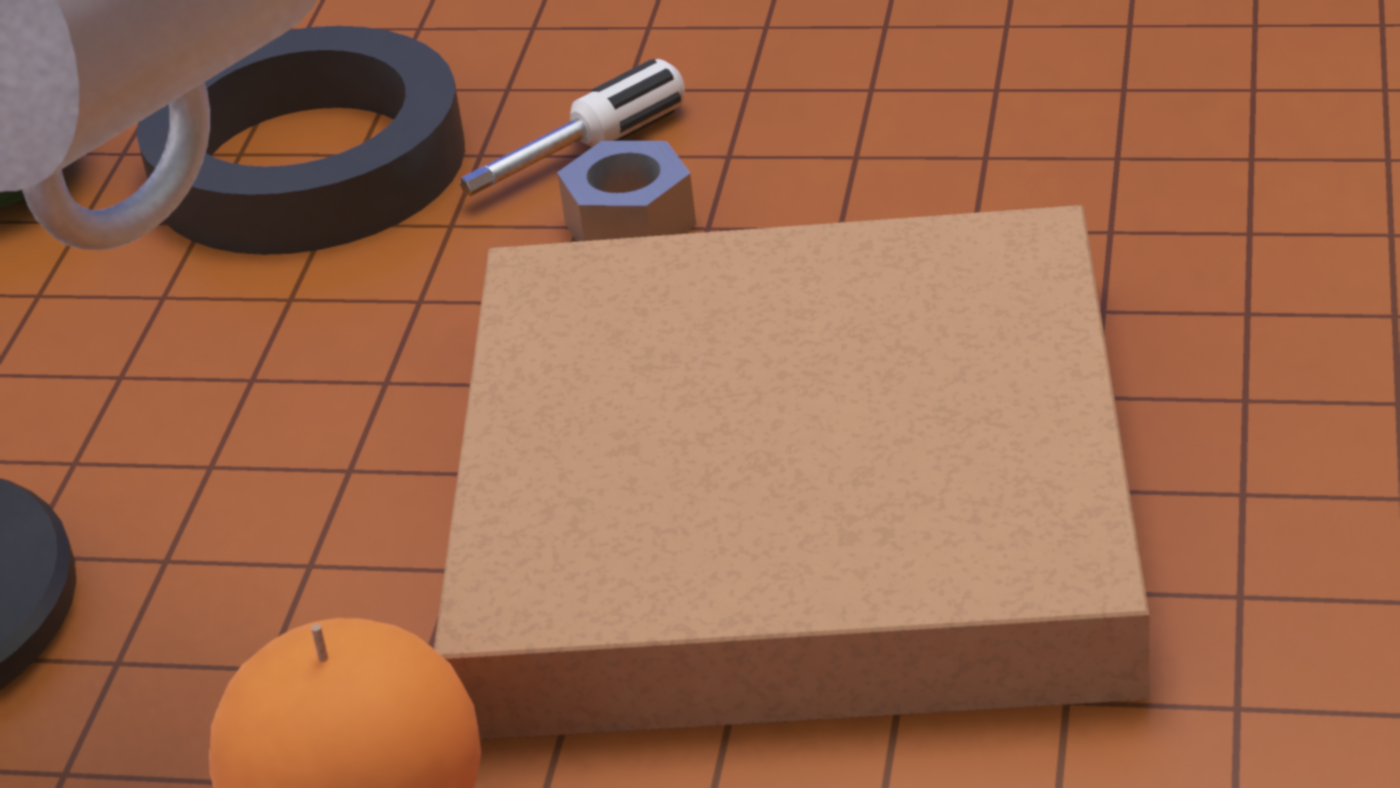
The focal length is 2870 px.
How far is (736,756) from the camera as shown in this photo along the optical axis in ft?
2.440

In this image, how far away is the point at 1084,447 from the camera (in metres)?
0.782

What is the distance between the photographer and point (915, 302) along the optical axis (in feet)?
2.771

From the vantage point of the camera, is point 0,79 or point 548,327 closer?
point 0,79

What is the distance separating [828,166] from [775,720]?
270 mm

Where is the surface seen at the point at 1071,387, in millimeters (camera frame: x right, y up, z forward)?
(104, 2, 804)

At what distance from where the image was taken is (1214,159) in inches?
37.24

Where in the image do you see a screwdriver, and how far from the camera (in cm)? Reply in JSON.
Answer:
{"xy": [595, 119], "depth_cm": 97.7}

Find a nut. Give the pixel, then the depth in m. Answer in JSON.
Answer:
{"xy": [627, 192], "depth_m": 0.927}

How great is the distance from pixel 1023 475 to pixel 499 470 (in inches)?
5.72

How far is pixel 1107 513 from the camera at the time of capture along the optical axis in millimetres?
759

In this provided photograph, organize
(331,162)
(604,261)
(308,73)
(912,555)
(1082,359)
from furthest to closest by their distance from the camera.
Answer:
(308,73) > (331,162) > (604,261) > (1082,359) > (912,555)

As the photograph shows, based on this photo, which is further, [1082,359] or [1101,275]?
[1101,275]

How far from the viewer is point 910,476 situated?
78.0 centimetres

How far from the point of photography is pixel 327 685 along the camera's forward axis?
690 millimetres

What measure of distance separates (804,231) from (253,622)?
208mm

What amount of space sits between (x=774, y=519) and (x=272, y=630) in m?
0.146

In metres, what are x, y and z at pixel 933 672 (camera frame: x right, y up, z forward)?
(0.060, -0.072, 0.740)

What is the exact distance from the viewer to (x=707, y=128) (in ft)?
3.258
